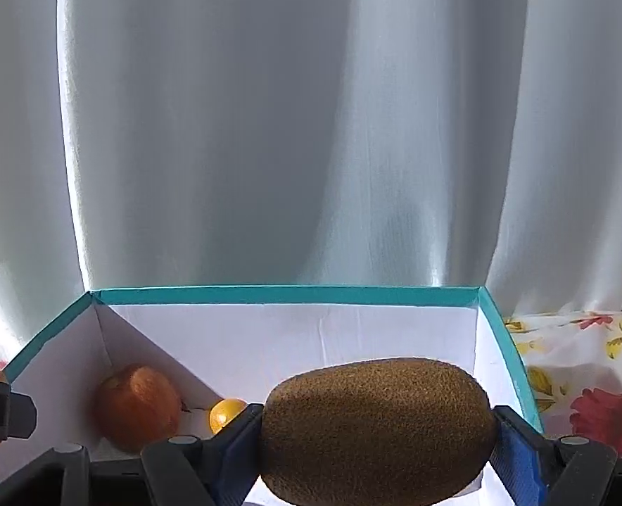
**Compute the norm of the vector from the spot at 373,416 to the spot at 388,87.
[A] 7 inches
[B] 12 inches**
[B]

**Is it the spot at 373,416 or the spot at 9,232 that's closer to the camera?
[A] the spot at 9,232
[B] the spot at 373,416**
[B]

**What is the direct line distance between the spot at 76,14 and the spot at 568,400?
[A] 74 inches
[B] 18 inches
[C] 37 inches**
[B]

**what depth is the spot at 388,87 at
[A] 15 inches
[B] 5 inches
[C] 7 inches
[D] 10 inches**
[A]

